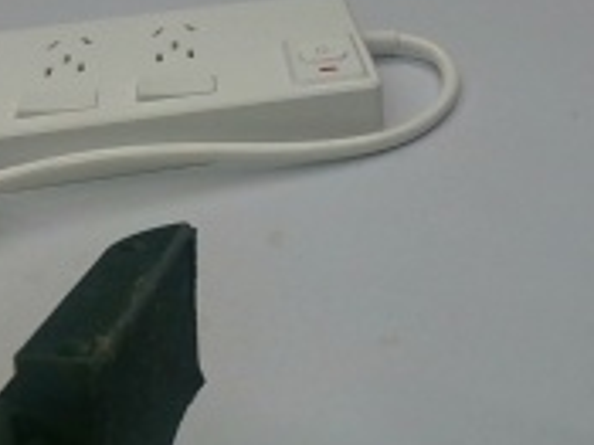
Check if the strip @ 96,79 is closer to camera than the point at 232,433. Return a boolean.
false
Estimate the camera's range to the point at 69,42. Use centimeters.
32.0 cm
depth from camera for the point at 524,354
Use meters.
0.205 m
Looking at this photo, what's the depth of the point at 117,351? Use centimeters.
7.2 cm
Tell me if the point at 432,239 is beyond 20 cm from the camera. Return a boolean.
true
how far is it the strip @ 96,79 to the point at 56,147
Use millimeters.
36 mm
